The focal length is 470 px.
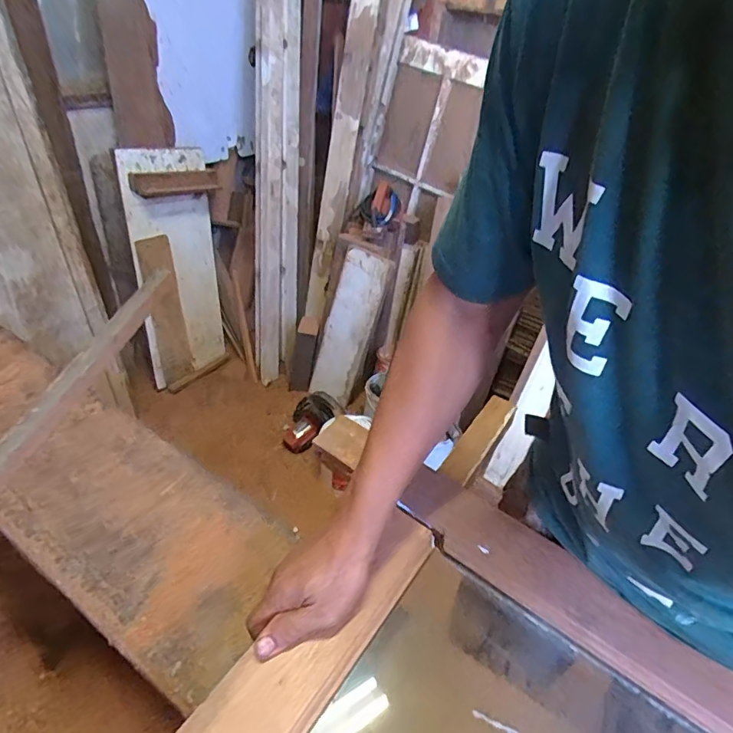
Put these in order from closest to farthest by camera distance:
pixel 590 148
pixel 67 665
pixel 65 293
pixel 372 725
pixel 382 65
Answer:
1. pixel 590 148
2. pixel 372 725
3. pixel 67 665
4. pixel 65 293
5. pixel 382 65

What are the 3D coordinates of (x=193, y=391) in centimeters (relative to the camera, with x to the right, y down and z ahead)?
(-71.4, 10.3, 195.0)

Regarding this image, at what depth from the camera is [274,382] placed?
79.66 inches

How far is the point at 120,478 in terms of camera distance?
626 mm

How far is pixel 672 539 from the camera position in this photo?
12.45 inches

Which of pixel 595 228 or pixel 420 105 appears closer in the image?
pixel 595 228

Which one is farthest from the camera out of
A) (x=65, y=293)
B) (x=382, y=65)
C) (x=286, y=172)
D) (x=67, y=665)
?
(x=286, y=172)

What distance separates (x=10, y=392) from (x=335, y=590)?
24.24 inches

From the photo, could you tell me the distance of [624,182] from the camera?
0.231m

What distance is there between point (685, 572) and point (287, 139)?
182.0 centimetres

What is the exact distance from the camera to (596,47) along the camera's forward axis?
0.226 meters

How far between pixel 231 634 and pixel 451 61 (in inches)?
69.77

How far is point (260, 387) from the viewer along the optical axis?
2.011 metres

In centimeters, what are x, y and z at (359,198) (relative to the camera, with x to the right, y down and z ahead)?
(-2.8, -65.1, 182.6)

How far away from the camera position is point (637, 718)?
42.5cm

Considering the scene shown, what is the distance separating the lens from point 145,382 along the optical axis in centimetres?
176.9

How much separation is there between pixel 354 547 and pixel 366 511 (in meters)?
0.035

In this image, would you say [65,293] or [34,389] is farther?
[65,293]

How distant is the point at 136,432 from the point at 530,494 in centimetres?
55.0

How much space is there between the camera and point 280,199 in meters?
1.829

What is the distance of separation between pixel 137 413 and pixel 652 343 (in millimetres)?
1782

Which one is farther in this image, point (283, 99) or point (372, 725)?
point (283, 99)

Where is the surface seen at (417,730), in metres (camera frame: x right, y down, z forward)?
(0.055, 0.389, 0.505)
